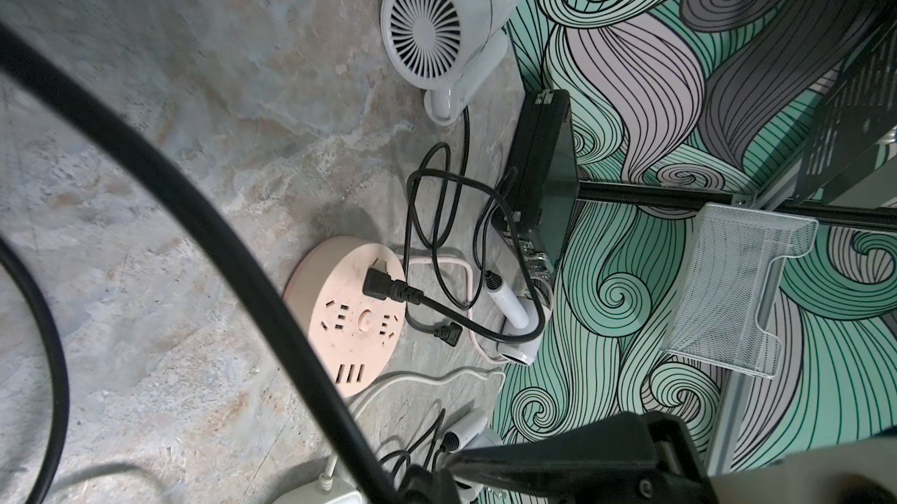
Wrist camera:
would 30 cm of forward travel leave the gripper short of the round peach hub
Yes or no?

no

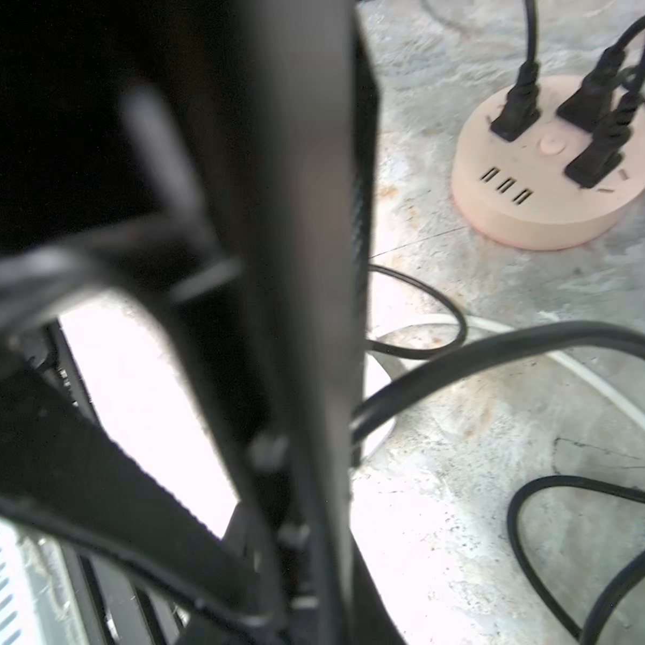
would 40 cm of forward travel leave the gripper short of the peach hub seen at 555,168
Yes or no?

no

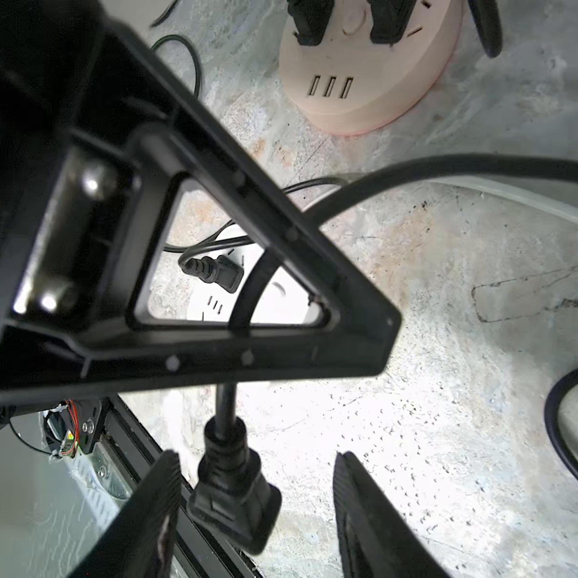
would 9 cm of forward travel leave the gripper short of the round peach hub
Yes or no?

yes

